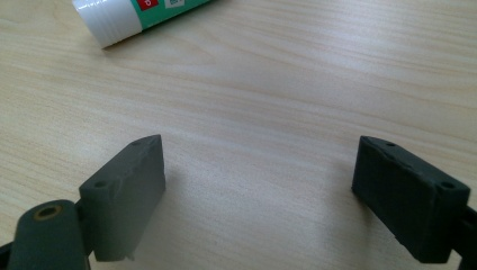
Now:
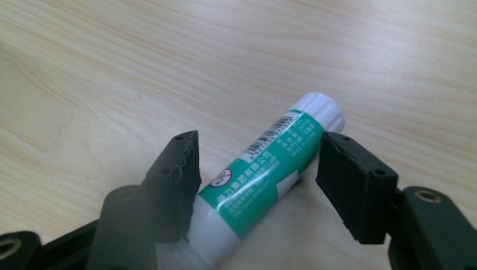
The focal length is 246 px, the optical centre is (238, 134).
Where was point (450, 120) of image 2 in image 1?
out of view
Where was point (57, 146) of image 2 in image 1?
[29, 19]
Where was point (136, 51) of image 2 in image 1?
out of view
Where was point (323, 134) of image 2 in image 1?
on the gripper
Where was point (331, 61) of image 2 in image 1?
out of view
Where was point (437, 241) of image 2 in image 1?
on the gripper
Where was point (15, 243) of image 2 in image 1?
on the gripper
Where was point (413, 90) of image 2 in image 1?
out of view
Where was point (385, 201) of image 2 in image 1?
on the gripper
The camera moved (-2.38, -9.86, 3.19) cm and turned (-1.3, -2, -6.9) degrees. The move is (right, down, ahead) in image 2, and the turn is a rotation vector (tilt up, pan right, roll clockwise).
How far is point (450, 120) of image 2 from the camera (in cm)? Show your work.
Match in image 1: out of view, so can't triangulate
Estimated depth ~ 14.1 cm
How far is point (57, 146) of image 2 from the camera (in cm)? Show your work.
Match in image 1: (29, 19)
Lens distortion: small
With the camera's turn undone = (29, 19) rotated by (1.3, 2, 6.9) degrees = (56, -8)
Shift in y = -8 - 146 = -154 px
Pixels from centre = -8 - 134 = -142 px
Depth = (focal length * move down - pixels from centre * move ahead) / shift = (246 * (-9.86) - (-142) * 3.19) / (-154) = (-2425.56 - (-452.98)) / (-154) = -1972.58 / (-154) = 12.8 cm
